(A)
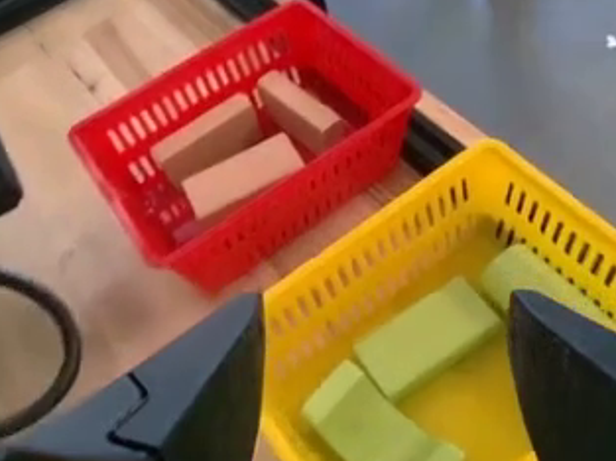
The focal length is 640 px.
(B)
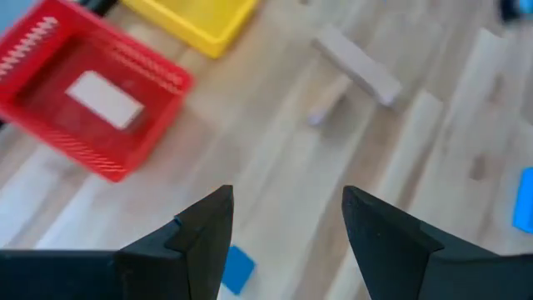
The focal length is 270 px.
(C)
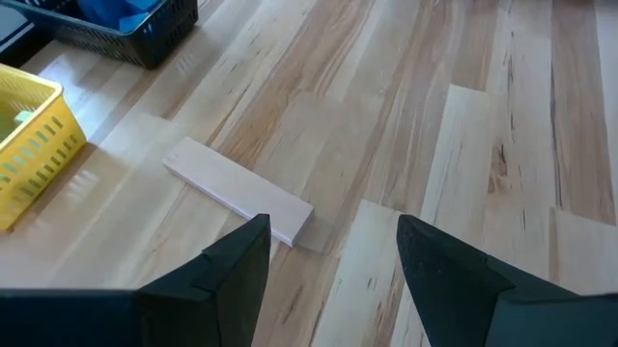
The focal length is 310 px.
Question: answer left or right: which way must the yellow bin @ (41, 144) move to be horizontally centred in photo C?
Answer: right

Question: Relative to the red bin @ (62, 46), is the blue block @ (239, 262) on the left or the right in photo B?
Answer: right

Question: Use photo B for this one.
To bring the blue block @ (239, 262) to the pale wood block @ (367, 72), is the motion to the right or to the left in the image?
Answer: right

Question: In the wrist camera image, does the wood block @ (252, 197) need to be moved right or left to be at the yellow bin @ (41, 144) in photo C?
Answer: left

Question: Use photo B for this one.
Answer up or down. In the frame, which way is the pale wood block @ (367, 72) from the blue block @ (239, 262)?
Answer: up

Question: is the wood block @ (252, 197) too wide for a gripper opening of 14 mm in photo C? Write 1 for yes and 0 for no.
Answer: 1

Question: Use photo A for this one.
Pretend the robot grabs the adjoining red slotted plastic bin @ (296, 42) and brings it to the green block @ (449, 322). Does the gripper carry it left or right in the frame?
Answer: right

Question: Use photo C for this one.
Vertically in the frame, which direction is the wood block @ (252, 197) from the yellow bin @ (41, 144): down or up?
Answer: down

